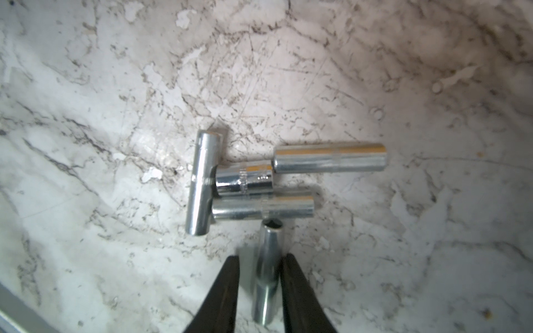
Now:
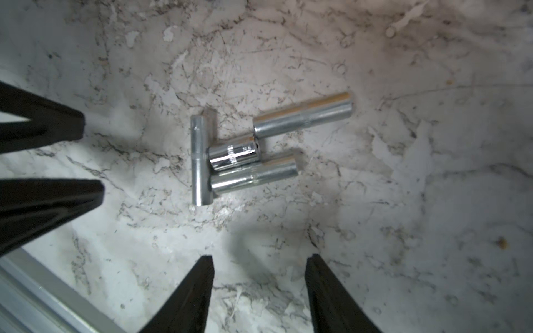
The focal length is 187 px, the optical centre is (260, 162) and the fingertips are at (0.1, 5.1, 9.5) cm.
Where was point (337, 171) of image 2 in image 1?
[351, 220]
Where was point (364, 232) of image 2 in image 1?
[364, 285]
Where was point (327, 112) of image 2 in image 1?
[359, 162]
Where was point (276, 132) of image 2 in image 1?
[299, 171]
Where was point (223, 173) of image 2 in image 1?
[228, 199]
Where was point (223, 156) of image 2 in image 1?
[231, 182]
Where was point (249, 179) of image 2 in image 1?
[257, 212]
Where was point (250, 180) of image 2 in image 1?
[258, 212]
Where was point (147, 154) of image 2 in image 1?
[134, 159]
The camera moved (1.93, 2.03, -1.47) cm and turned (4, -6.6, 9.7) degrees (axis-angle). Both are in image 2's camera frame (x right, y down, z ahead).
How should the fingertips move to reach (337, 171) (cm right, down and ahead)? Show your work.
Match in image 1: (351, 220)
Lens distortion: small
With the camera's turn undone = (351, 220) rotated by (-4, 6.6, -9.7) degrees = (393, 219)
Disparity in x = 393 - 337 = 56 px
Pixels from centre = 393 - 260 = 133 px
Depth = (focal length * move right - pixels from centre * move ahead) / disparity = (187 * 1.93 - 133 * (-1.47)) / 56 = (360.91 - (-195.51)) / 56 = 556.42 / 56 = 9.9 cm
Right of the camera = (x - centre x) * depth / focal length = (337 - 260) * 9.9 / 187 = 4.1 cm
Down from the camera = (y - centre y) * depth / focal length = (171 - 162) * 9.9 / 187 = 0.5 cm
Offset = (right, down, depth) - fingertips = (4.1, 0.5, 9.9) - (0.1, 5.1, 9.5) = (4.0, -4.6, 0.4) cm
Between the fingers? no
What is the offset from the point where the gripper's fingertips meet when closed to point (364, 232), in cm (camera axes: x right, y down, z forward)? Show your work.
Match in image 1: (364, 285)
Lens distortion: small
With the camera's turn undone = (364, 285) rotated by (-4, 6.6, -9.7) degrees = (424, 292)
Disparity in x = 424 - 364 = 60 px
Pixels from centre = 424 - 260 = 164 px
Depth = (focal length * move right - pixels from centre * move ahead) / disparity = (187 * 1.93 - 164 * (-1.47)) / 60 = (360.91 - (-241.08)) / 60 = 601.99 / 60 = 10.0 cm
Right of the camera ≈ 5.6 cm
Down from the camera ≈ 3.5 cm
Offset = (right, down, depth) - fingertips = (5.6, 3.5, 10.0) - (0.1, 5.1, 9.5) = (5.5, -1.6, 0.5) cm
Between the fingers? no
